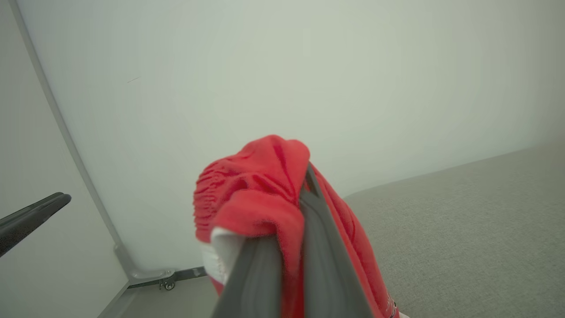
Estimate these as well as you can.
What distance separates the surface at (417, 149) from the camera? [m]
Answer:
Depth: 0.776 m.
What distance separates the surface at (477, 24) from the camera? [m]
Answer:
Depth: 0.647 m.
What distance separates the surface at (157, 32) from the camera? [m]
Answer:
Depth: 0.732 m.
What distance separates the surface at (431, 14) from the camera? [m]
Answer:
Depth: 0.652 m.
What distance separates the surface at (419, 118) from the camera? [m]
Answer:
Depth: 0.745 m.
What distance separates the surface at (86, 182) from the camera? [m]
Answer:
Depth: 0.893 m.
